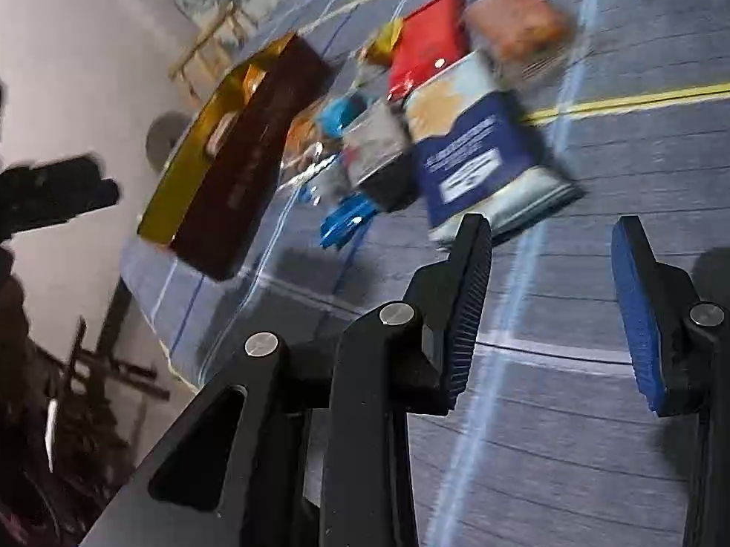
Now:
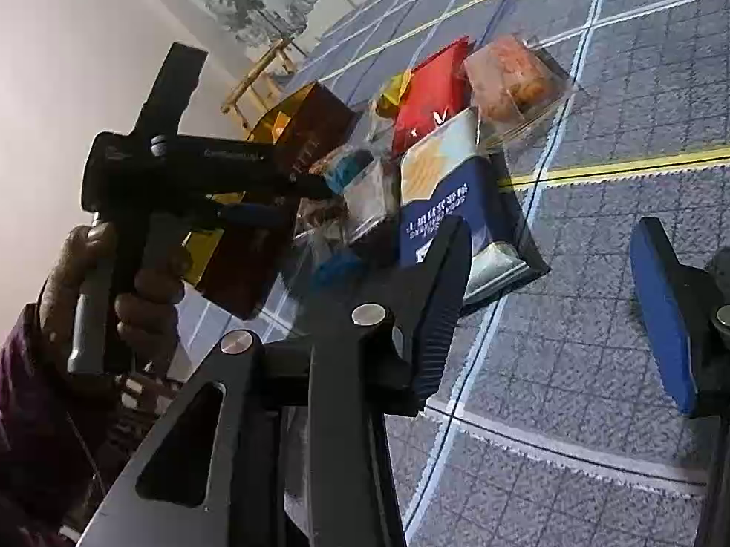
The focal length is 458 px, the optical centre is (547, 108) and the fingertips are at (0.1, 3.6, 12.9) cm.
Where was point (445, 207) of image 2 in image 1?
[469, 140]
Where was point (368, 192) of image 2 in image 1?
[374, 132]
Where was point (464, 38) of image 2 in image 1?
out of view
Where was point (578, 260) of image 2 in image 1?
[616, 181]
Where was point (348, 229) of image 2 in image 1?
[356, 169]
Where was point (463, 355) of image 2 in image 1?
[502, 284]
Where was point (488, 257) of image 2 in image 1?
[521, 184]
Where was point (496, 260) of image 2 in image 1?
[532, 185]
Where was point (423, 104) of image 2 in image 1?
[421, 50]
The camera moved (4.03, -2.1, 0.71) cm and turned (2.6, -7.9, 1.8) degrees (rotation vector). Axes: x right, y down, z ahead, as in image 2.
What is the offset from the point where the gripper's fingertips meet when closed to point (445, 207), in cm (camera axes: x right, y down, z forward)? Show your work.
In image 1: (469, 140)
Lens distortion: small
With the camera's turn undone = (469, 140) rotated by (-2.6, 7.9, -1.8) degrees = (534, 162)
Disparity in x = 534 - 445 = 89 px
Pixels from centre = 534 - 547 = -13 px
Depth = (focal length · move right - pixels from centre · move ahead) / disparity = (458 · 4.03 - (-13) · 0.71) / 89 = (1845.74 - (-9.23)) / 89 = 1854.97 / 89 = 20.8 cm
Right of the camera ≈ -4.8 cm
Down from the camera ≈ 4.7 cm
From the fingertips = (right, down, depth) - fingertips = (-4.8, 4.7, 20.8) - (0.1, 3.6, 12.9) = (-4.9, 1.1, 7.9) cm
Would closing now pinch that exact spot? no
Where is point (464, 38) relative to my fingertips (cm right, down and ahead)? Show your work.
In image 1: out of view, so can't triangulate
Depth ≈ 35.9 cm
Right of the camera ≈ -6.7 cm
Down from the camera ≈ -5.7 cm
From the fingertips = (right, down, depth) - fingertips = (-6.7, -5.7, 35.9) - (0.1, 3.6, 12.9) = (-6.8, -9.3, 23.0) cm
Would closing now pinch that exact spot? no
